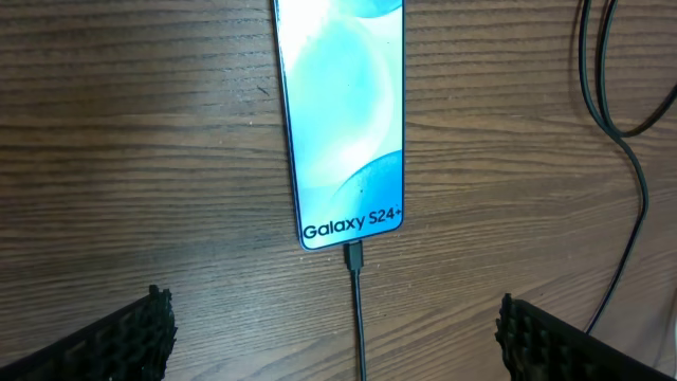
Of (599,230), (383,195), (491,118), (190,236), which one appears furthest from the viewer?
(599,230)

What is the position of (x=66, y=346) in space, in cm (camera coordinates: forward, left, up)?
(6.2, 5.0, -2.8)

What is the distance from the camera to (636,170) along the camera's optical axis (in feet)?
1.14

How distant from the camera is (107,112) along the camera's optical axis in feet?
0.54

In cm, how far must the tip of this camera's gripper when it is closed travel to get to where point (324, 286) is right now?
15.3

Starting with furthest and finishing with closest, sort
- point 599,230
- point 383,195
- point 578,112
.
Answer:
point 599,230 > point 578,112 > point 383,195

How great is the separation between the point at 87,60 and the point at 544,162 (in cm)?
32.3

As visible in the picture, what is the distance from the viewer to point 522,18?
0.24m

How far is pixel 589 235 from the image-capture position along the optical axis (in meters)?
0.35

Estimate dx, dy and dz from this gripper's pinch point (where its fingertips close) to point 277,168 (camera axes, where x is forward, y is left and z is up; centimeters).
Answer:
(11.0, 3.6, 4.7)

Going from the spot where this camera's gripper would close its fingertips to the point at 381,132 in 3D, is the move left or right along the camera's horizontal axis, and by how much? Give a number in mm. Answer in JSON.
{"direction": "right", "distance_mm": 27}

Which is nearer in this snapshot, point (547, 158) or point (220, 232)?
point (220, 232)

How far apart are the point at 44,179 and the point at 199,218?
0.07 metres

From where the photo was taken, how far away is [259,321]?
23.3 centimetres

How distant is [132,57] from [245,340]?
183mm

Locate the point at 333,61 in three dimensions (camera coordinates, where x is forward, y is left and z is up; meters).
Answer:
(0.190, 0.003, 0.071)

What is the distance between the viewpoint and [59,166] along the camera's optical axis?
0.16m

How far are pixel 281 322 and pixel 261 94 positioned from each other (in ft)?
0.50

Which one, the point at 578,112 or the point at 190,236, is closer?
the point at 190,236

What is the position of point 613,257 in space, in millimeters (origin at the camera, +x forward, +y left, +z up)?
(382, -308, -75)

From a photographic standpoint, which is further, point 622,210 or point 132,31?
point 622,210

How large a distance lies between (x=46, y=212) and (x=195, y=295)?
89 millimetres

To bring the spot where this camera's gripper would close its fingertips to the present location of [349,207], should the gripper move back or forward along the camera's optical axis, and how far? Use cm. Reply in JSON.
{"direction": "forward", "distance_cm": 12.7}

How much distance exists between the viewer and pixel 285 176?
0.683 ft

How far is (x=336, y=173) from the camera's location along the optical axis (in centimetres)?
21.2

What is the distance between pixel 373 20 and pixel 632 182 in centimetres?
33.7

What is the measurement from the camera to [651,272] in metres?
0.43
